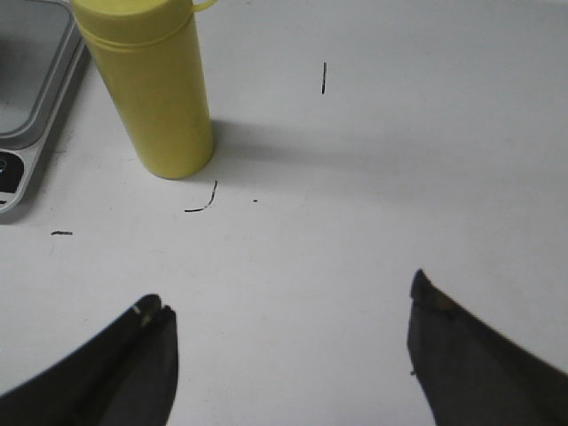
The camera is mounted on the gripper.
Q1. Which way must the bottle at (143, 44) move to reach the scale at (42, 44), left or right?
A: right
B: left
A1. B

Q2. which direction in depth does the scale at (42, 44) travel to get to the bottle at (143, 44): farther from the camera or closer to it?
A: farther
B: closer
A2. B

